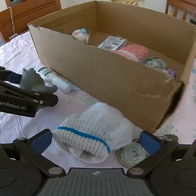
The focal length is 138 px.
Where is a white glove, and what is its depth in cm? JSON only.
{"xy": [93, 131], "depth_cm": 14.0}
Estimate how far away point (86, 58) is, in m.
0.161
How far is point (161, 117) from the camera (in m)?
0.143
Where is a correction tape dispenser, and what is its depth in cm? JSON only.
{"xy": [133, 154], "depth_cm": 15.8}
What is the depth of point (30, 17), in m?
0.581
